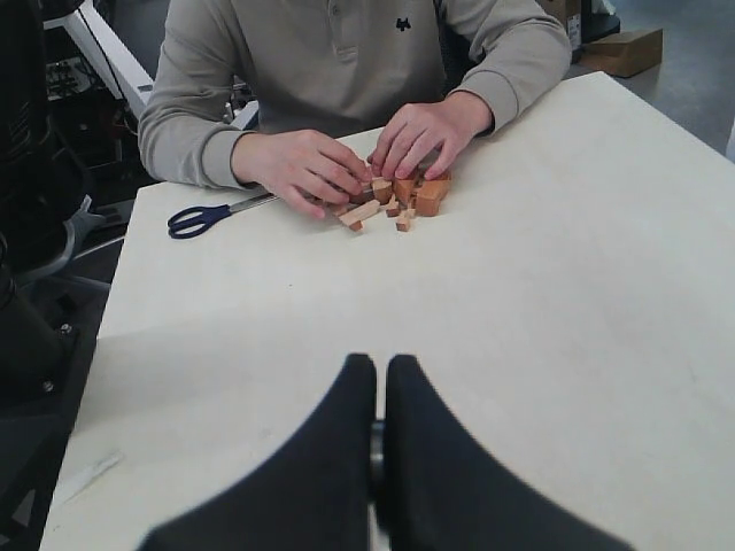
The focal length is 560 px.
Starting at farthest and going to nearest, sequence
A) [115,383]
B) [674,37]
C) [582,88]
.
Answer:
[674,37], [582,88], [115,383]

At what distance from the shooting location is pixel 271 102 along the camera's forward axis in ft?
2.97

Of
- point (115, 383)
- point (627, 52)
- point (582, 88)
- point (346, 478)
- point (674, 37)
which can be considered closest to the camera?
point (346, 478)

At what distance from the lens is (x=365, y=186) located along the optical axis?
0.65 metres

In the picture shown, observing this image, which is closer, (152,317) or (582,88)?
(152,317)

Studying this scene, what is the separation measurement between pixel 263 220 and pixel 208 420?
27.8cm

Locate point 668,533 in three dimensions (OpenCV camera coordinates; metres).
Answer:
(0.184, 0.171, 0.348)

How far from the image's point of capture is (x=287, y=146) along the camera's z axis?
0.63m

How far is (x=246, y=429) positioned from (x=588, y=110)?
58.3 cm

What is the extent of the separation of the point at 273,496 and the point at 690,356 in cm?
46.0

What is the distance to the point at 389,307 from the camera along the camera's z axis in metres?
0.54

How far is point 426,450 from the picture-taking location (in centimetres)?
7.9

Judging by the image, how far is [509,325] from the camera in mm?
495

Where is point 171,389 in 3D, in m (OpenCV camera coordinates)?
(-0.175, 0.122, 0.509)

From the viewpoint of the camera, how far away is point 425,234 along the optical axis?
61.2cm

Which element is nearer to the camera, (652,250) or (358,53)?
(652,250)

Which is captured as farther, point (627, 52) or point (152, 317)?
point (627, 52)

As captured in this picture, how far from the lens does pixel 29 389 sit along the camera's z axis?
0.49 m

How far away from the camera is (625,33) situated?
2313 millimetres

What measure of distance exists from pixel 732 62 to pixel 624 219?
7.227ft

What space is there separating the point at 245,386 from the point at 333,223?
232 mm

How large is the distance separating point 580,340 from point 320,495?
1.461ft

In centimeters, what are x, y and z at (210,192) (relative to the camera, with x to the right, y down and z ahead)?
(-21.1, -8.3, 76.6)
